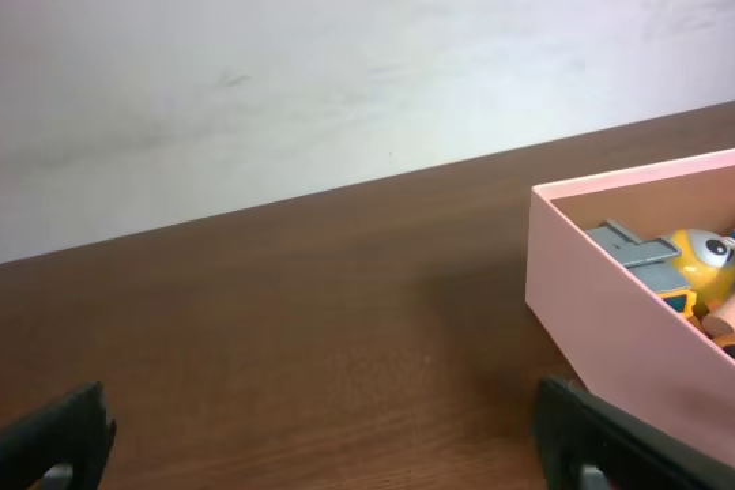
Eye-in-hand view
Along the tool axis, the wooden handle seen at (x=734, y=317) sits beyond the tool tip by 0.127 m.
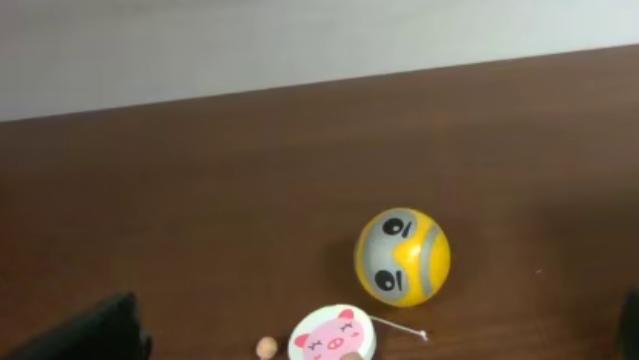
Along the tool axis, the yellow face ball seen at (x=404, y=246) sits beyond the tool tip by 0.155 m.
